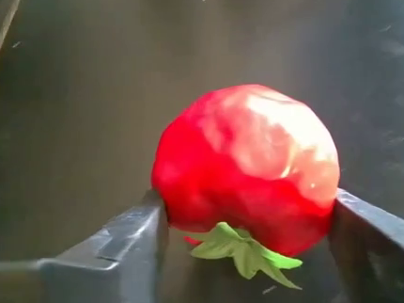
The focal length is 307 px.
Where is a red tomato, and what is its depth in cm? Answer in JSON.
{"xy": [247, 172], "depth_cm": 8.3}
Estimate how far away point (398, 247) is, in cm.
6.6
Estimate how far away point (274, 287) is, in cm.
13.9
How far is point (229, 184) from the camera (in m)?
0.084
